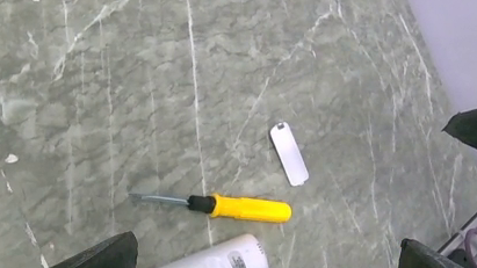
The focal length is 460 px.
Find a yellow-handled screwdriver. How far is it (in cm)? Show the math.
Location: (219, 207)
Endpoints: (135, 199), (290, 212)
Size in the image = sqrt((290 - 135)^2 + (212 - 199)^2) = 156 px
Physical size: about 13.3 cm
Depth = focal length * physical size / size in the image = 460 * 13.3 / 156 = 39.2 cm
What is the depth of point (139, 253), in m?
0.328
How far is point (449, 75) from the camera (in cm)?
70.7
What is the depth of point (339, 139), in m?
0.500
